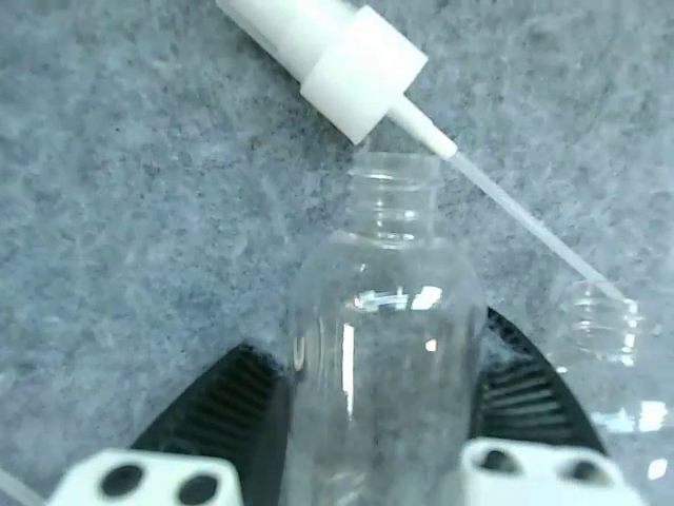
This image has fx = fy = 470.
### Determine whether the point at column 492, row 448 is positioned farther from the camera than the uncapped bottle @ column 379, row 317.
No.

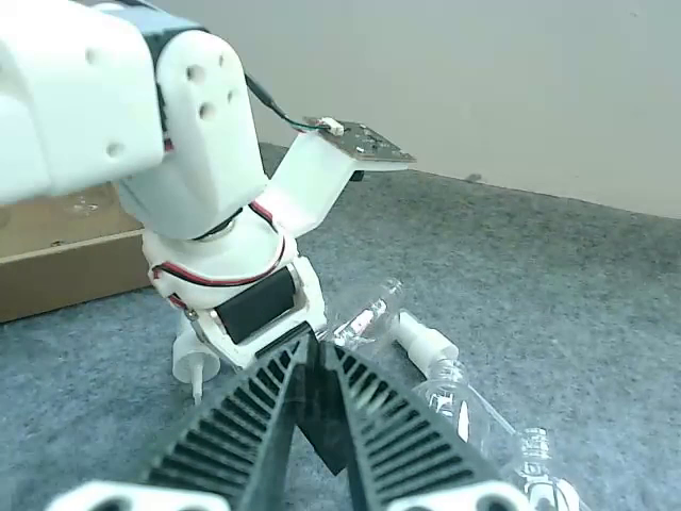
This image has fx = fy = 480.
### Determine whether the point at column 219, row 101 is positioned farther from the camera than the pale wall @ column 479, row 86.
No.

